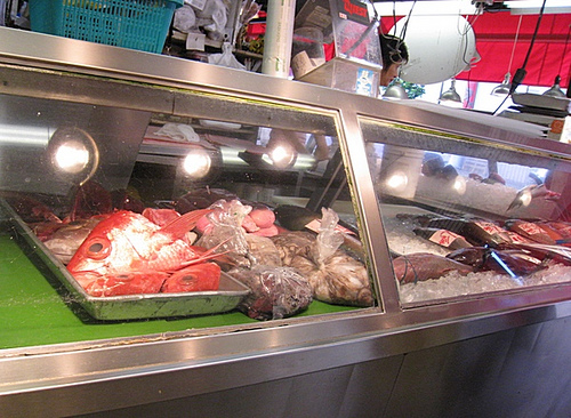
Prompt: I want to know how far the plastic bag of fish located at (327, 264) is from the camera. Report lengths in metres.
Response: 2.09 meters.

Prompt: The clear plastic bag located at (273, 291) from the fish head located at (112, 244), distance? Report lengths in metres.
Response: 0.41 meters.

